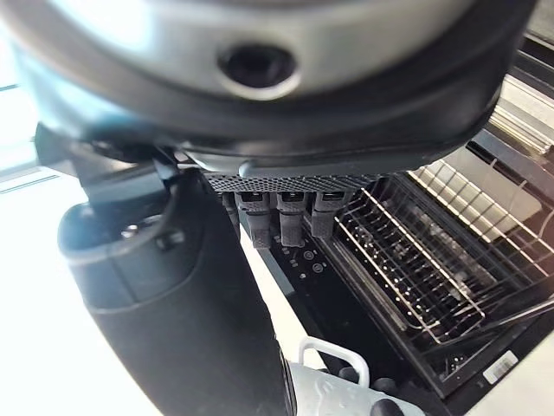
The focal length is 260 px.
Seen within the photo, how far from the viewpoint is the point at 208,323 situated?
6.3 cm

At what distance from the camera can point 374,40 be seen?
4.2 cm

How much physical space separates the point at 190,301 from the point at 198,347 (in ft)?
0.04

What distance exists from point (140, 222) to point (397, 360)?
1.258 feet

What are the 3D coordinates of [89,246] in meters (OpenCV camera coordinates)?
(-0.039, 0.006, 0.055)

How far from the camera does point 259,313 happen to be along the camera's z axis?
0.08 m

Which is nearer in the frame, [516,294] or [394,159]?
[394,159]

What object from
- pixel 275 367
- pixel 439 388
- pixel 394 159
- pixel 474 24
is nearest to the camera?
pixel 474 24

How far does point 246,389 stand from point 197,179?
6.0 cm

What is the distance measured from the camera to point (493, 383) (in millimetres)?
300

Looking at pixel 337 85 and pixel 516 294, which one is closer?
pixel 337 85

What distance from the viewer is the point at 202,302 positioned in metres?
0.06

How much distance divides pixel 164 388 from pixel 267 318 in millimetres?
33

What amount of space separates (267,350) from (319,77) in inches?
2.96

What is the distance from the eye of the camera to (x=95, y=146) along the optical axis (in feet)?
0.17

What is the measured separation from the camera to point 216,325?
0.06m

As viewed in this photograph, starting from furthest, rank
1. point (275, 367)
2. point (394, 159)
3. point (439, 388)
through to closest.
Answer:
1. point (439, 388)
2. point (275, 367)
3. point (394, 159)

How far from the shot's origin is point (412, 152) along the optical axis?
5.9 centimetres

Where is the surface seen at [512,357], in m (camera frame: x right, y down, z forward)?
(0.287, 0.170, 0.315)

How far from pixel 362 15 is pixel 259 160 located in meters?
0.03

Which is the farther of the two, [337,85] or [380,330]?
[380,330]

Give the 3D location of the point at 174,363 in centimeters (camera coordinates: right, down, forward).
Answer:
(-2.5, 3.5, 6.3)

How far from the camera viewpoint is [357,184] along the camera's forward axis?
84 mm
